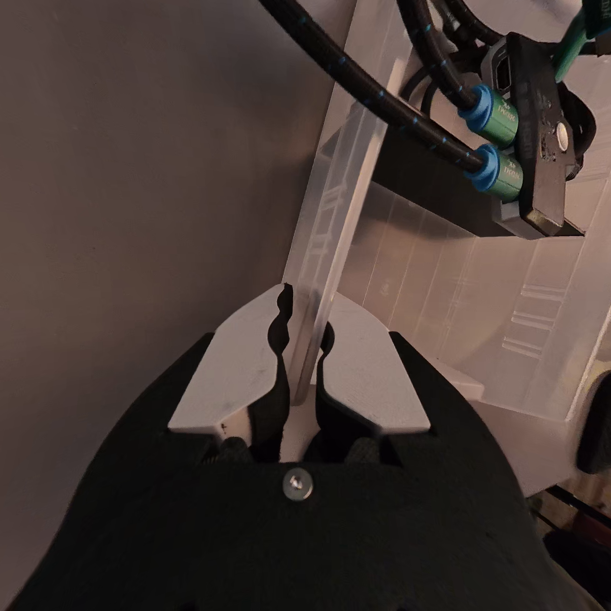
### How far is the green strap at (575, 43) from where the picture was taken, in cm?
The camera is 12.4cm from the green strap at (575, 43).

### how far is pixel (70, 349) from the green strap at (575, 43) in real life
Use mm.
310mm

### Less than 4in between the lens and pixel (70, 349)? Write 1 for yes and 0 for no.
0

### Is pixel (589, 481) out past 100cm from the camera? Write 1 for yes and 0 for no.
1

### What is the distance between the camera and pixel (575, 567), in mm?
1277mm from the camera.

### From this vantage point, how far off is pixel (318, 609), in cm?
It's about 3.7cm away.

